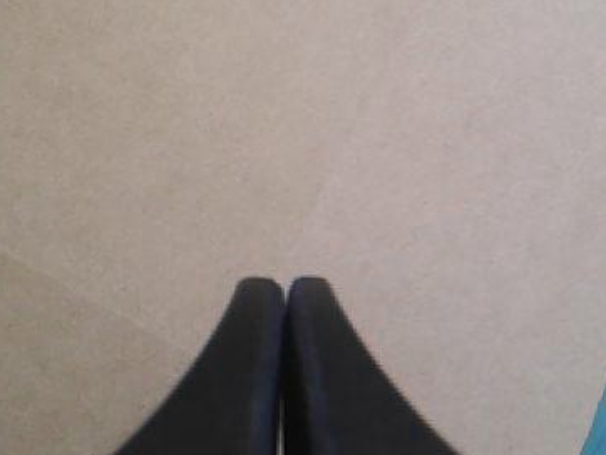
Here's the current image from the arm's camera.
### What's the distance to the point at (461,131) from the camera position in inches? Use a full sentence.
The camera's distance to the point at (461,131) comes out to 11 inches.

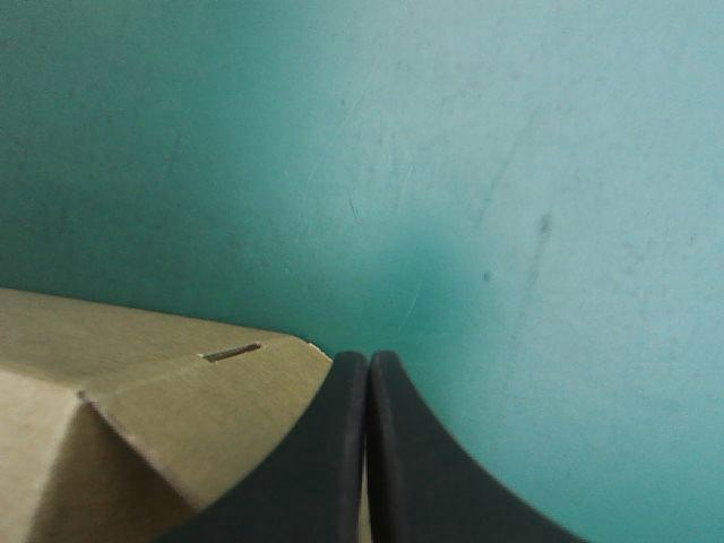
### What's the distance to the point at (396,65) from the camera position in inches? Use a full sentence.
The camera's distance to the point at (396,65) comes out to 11 inches.

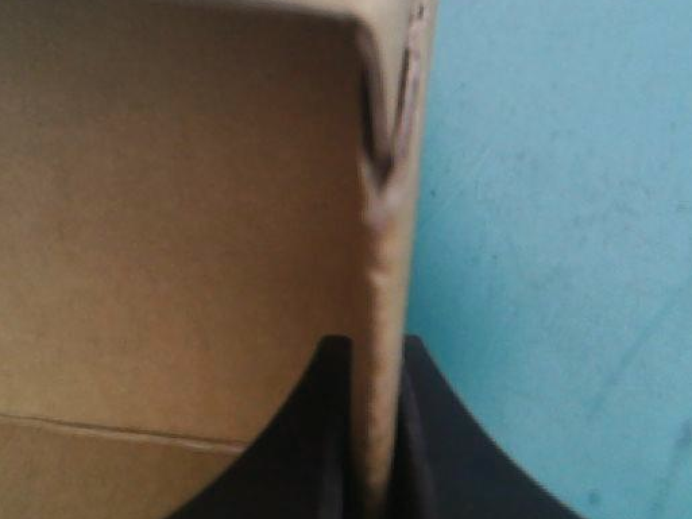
### What's the distance to the point at (534,73) from the camera position in inches? Use a full sentence.
The camera's distance to the point at (534,73) comes out to 9 inches.

